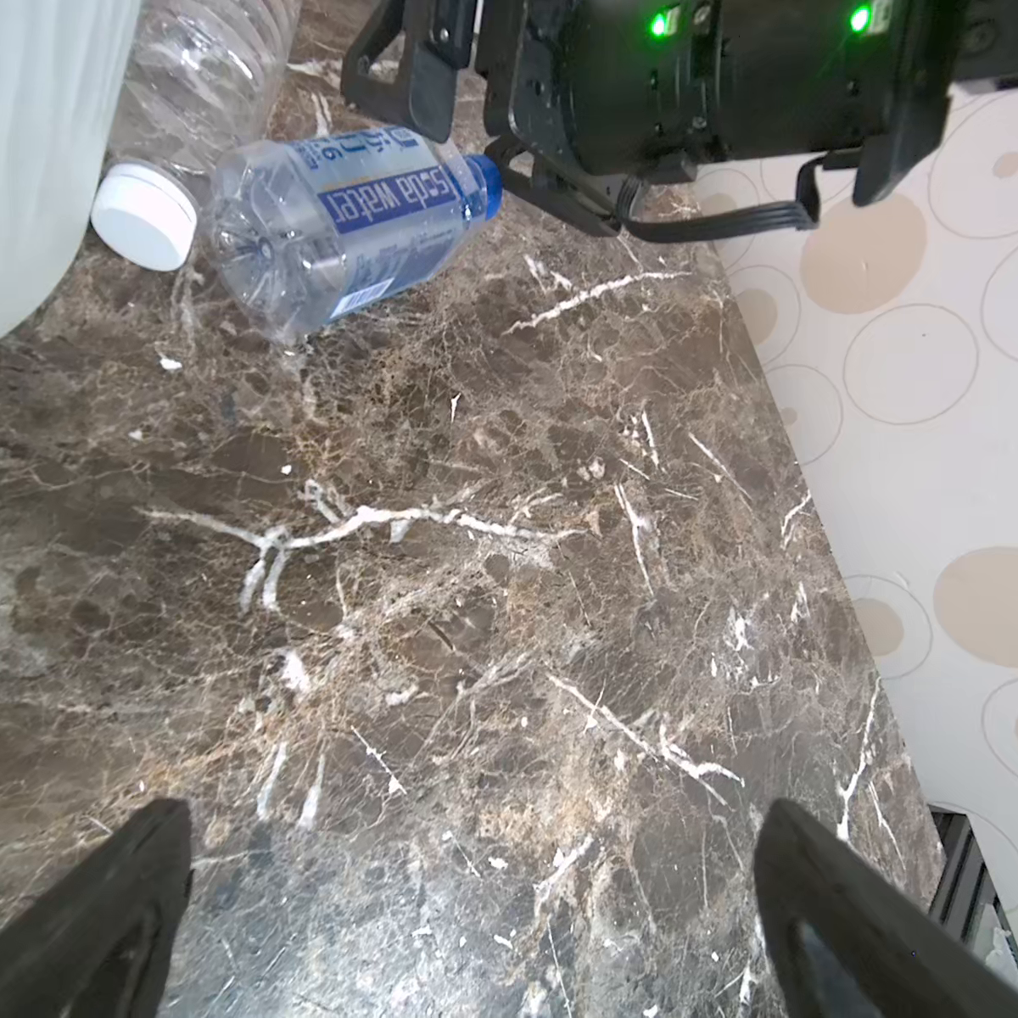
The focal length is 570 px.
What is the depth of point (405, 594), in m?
0.255
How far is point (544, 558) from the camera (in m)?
0.312
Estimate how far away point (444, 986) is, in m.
0.217
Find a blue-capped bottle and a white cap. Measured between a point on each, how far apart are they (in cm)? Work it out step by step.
Blue-capped bottle: at (335, 220), depth ≈ 21.8 cm
White cap: at (142, 214), depth ≈ 20.5 cm
Difference across the image ≈ 6.7 cm
Depth difference = 21.8 − 20.5 = 1.3 cm
Total distance = √(difference across the image² + depth difference²) = √(6.7² + 1.3²) = 6.8 cm
